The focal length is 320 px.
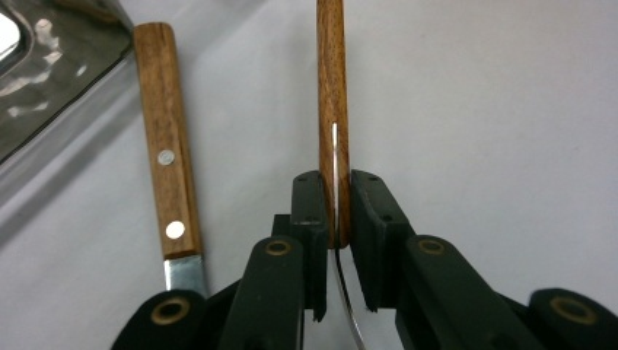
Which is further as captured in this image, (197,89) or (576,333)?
(197,89)

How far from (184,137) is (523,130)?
0.486 ft

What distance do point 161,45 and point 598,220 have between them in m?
0.20

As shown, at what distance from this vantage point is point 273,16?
0.509ft

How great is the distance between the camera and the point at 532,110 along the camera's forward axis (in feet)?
0.48

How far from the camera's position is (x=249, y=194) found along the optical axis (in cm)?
12.7

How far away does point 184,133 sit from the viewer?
124mm

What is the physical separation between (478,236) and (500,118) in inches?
2.26

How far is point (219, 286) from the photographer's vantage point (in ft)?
0.38

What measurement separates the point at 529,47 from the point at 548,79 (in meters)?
0.02

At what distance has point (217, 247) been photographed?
0.394ft

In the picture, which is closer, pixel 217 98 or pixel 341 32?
pixel 341 32

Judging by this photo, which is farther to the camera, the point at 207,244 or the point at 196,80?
the point at 196,80

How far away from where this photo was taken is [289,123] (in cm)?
13.8

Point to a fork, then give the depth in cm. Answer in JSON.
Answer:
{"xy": [334, 110], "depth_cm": 9.5}

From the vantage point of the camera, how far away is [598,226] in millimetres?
131

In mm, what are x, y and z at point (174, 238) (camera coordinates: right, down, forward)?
(-47, 22, 111)

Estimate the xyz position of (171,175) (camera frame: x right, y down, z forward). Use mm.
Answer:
(-51, 0, 117)
